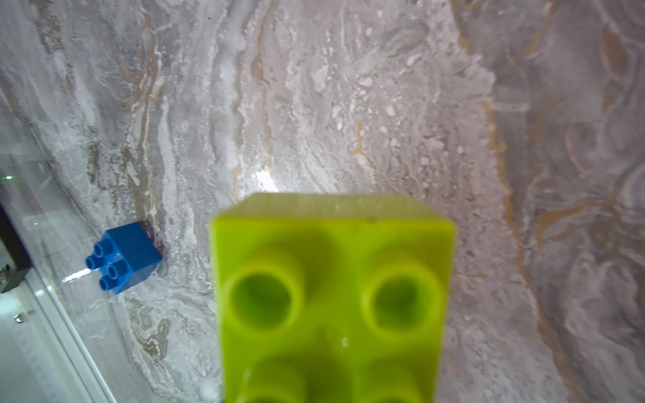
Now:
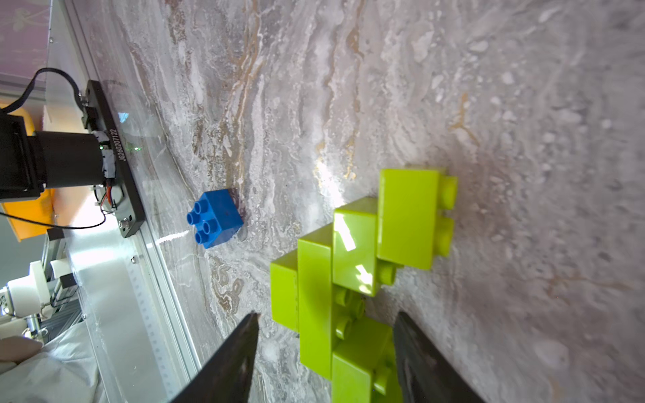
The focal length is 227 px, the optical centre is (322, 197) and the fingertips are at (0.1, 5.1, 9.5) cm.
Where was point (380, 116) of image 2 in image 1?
[290, 142]
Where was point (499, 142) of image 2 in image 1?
[390, 165]
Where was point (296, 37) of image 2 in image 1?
[198, 59]
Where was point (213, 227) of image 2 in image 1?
[121, 270]
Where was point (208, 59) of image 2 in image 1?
[96, 75]
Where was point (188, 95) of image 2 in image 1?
[75, 116]
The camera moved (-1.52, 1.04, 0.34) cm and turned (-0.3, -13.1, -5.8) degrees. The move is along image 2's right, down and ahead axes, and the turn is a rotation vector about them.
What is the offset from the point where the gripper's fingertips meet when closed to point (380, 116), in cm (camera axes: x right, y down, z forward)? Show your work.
In image 1: (290, 142)
Lens distortion: small
With the camera's turn undone = (290, 142) rotated by (0.3, 13.1, 5.8) degrees = (348, 141)
Disparity in x = 348 - 380 = -32 px
Pixels from centre = 348 - 322 = 26 px
Depth = (focal length * move right - pixels from centre * move ahead) / disparity = (227 * (-1.52) - 26 * 0.34) / (-32) = (-345.04 - 8.84) / (-32) = -353.88 / (-32) = 11.1 cm
Right of the camera ≈ 2.8 cm
Down from the camera ≈ -3.7 cm
From the fingertips = (right, down, depth) - fingertips = (2.8, -3.7, 11.1) - (0.1, 5.1, 9.5) = (2.7, -8.8, 1.6) cm
Would the fingertips close on that exact spot? no
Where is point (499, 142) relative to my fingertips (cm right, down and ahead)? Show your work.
In image 1: (390, 165)
Lens distortion: small
With the camera's turn undone = (390, 165) rotated by (0.3, 13.1, 5.8) degrees = (455, 171)
Disparity in x = 455 - 499 = -44 px
Pixels from centre = 455 - 322 = 133 px
Depth = (focal length * move right - pixels from centre * move ahead) / disparity = (227 * (-1.52) - 133 * 0.34) / (-44) = (-345.04 - 45.22) / (-44) = -390.26 / (-44) = 8.9 cm
Right of the camera = (x - centre x) * depth / focal length = (499 - 322) * 8.9 / 227 = 6.9 cm
Down from the camera = (y - centre y) * depth / focal length = (142 - 197) * 8.9 / 227 = -2.2 cm
From the fingertips = (right, down, depth) - fingertips = (6.9, -2.2, 8.9) - (0.1, 5.1, 9.5) = (6.8, -7.3, -0.6) cm
Would the fingertips close on that exact spot? no
